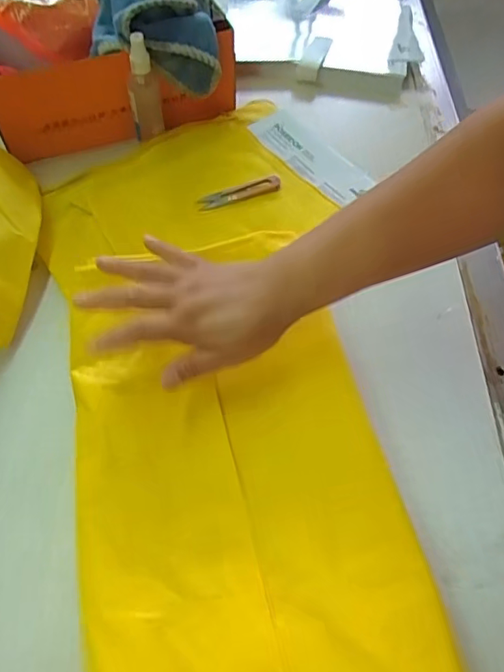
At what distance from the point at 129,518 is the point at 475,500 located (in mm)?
279

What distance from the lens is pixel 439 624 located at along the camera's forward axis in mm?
317

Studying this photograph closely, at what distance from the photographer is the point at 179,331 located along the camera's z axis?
0.374 metres

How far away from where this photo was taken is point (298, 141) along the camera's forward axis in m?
0.683

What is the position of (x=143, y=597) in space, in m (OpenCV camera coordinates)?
(-0.069, 0.166, 0.331)

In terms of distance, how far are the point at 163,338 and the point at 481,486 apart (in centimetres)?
29.2

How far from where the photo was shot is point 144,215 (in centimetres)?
58.6

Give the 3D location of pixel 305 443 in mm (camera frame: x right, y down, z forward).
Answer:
(40, 80, 394)

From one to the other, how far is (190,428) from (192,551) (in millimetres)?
89

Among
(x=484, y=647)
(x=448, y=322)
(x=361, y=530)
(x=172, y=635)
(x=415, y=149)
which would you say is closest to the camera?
(x=172, y=635)

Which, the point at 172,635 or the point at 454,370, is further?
the point at 454,370

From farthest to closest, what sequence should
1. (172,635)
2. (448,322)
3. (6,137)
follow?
(6,137) > (448,322) > (172,635)

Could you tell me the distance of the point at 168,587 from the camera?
332 mm

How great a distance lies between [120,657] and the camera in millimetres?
316

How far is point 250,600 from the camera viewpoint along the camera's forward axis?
0.326 m

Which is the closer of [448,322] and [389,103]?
[448,322]

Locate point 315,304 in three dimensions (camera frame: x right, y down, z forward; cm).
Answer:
(4.8, -2.4, 39.0)

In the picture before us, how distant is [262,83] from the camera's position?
0.776 m

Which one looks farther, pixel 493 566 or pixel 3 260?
pixel 3 260

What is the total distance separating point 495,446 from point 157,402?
0.294 meters

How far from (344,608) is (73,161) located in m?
0.596

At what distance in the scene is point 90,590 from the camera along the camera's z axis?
34.0 cm

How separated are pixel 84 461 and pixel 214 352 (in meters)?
0.128
